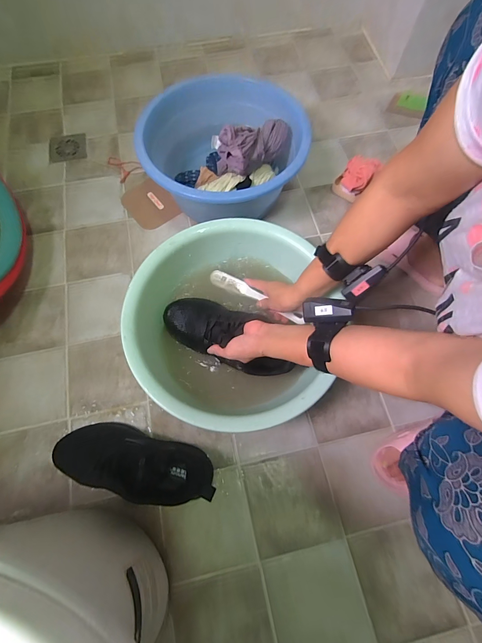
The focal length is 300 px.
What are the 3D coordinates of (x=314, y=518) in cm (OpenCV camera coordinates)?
(12.9, 34.5, 53.1)

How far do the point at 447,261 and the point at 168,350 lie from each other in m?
0.46

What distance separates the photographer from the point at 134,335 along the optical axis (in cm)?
51.9

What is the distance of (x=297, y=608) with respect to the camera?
19.08 inches

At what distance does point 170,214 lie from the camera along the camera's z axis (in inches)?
30.33

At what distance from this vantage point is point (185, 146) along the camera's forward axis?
0.75m

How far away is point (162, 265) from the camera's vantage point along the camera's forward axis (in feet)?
1.91

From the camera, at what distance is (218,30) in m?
1.01

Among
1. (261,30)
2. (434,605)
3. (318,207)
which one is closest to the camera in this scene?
(434,605)

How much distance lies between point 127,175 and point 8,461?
28.14 inches

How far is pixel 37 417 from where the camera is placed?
0.59 metres

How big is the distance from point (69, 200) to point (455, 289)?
2.789ft

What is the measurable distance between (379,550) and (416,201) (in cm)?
56.1

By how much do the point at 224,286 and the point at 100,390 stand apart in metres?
0.33

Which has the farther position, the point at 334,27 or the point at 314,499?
the point at 334,27

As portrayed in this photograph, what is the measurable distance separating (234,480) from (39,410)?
0.41 m

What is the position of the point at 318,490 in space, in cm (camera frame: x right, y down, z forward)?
(14.0, 30.6, 54.9)

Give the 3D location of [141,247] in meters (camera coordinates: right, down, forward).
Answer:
(-0.243, -0.181, 0.742)

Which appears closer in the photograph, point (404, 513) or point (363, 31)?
point (404, 513)

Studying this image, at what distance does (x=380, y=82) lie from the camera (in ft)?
3.12

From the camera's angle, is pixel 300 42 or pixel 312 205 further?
pixel 300 42

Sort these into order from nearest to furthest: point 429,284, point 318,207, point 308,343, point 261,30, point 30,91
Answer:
1. point 308,343
2. point 429,284
3. point 318,207
4. point 30,91
5. point 261,30

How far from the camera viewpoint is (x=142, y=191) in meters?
0.80
